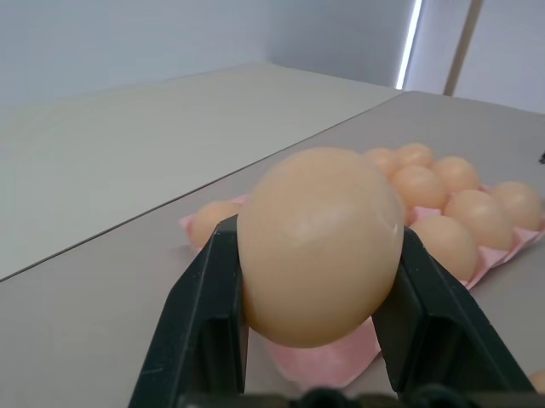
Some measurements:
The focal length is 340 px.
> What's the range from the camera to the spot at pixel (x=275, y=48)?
~85.6 centimetres
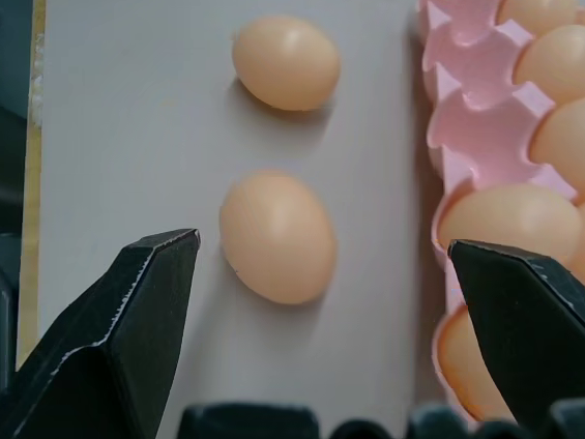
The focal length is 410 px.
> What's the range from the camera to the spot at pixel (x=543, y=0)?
~21.6 centimetres
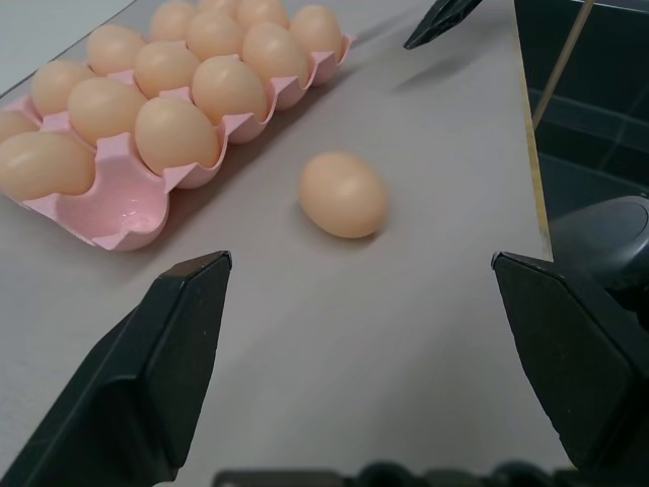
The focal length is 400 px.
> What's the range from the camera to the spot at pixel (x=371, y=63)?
~30.8 centimetres
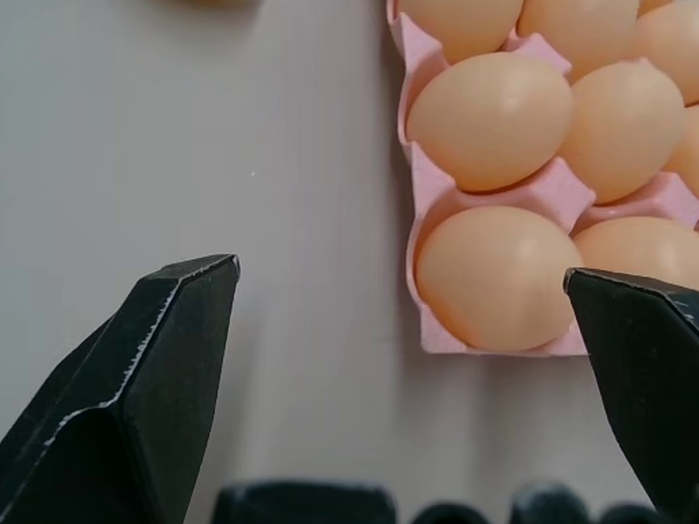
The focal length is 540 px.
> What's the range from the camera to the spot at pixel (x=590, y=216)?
~16.7 centimetres
